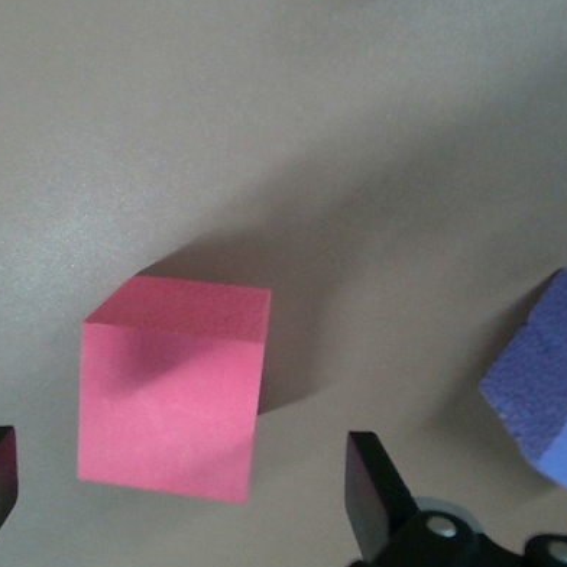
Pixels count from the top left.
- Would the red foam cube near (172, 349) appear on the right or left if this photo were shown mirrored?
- right
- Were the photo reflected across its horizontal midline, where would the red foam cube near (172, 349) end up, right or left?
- left
